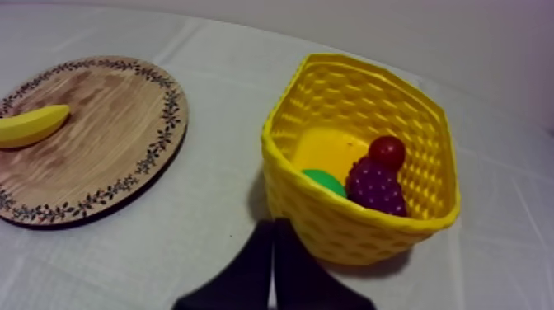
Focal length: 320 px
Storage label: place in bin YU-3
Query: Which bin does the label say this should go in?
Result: Bin YU-3
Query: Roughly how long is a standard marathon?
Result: A marathon is about 42.2 kilometres long.
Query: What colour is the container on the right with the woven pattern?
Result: The container is bright yellow.
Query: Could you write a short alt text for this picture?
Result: A robot gripper hovers over a pale surface with a woven-look container of toy-like fruit and a round wooden board.
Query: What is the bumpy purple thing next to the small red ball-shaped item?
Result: A bunch of grapes, probably a toy
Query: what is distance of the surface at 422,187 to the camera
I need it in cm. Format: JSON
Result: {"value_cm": 31.5}
